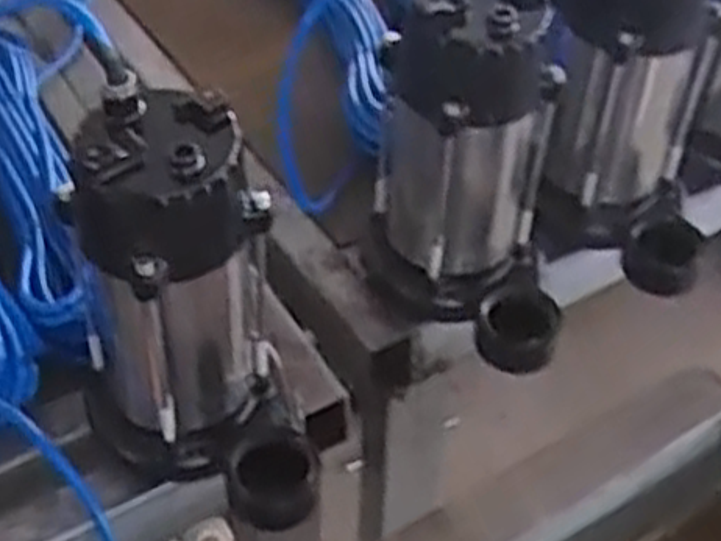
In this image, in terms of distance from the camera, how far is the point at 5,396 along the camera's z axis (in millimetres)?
713

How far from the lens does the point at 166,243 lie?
0.575m

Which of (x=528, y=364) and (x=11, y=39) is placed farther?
(x=11, y=39)

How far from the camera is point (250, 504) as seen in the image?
0.641 meters

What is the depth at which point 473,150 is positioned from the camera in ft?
2.280

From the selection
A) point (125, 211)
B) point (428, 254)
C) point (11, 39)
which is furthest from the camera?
point (11, 39)

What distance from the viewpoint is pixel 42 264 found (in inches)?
31.02

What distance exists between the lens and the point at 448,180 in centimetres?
70.6

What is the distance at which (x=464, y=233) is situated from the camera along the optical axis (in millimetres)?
748

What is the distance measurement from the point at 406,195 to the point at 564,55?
141mm

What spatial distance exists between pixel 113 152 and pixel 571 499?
354 millimetres

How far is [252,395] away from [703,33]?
0.366 meters

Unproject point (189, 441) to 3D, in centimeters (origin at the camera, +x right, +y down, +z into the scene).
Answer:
(-10.2, 10.1, 68.0)

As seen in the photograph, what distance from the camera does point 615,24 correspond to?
0.728 meters

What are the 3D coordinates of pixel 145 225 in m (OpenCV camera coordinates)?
(-0.106, -0.022, 0.555)

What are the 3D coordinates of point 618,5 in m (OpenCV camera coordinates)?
(0.163, -0.168, 0.718)

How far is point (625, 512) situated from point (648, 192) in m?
0.224

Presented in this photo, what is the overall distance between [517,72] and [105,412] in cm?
33.2

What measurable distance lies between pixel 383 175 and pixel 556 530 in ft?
0.834

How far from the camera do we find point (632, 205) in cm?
82.8

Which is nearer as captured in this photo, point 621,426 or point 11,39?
point 621,426

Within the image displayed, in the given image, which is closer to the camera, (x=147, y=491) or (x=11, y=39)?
(x=147, y=491)

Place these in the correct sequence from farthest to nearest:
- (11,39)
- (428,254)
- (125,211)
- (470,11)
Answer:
(11,39) → (428,254) → (470,11) → (125,211)
